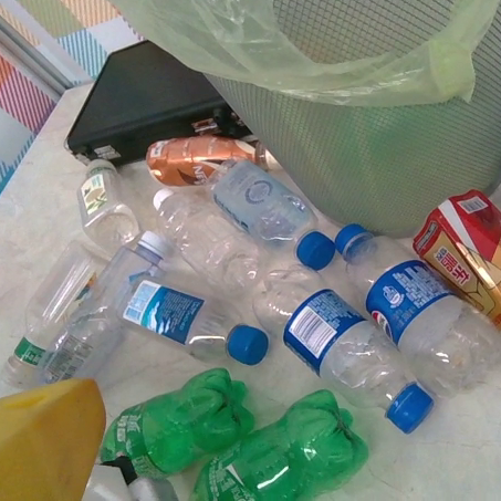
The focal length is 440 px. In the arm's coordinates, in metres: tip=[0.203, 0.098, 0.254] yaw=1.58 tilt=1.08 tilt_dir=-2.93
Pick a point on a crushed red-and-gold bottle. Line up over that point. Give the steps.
Crushed red-and-gold bottle: at (487, 258)
Where the gripper would land: (453, 483)
Offset right in the image ~ 0.051 m
Offset up in the image ~ 0.126 m
Image right, in the arm's axes = (cos(yaw), sin(yaw)) = (cos(1.58), sin(1.58)) = (-0.009, 1.000)
Image up, in the arm's axes = (-sin(yaw), cos(yaw)) = (-1.000, -0.009)
Move = offset right * image right + offset up * image up = 0.051 * (-0.009, 1.000) + 0.126 * (-1.000, -0.009) = (-0.126, 0.050) m
Target = tip + move = (0.203, 0.098) + (-0.126, 0.050) = (0.077, 0.148) m
Distance to move = sqrt((-0.126)**2 + 0.050**2) = 0.136 m
Lined up before the move (within 0.02 m)? 0.136 >= 0.02, so no
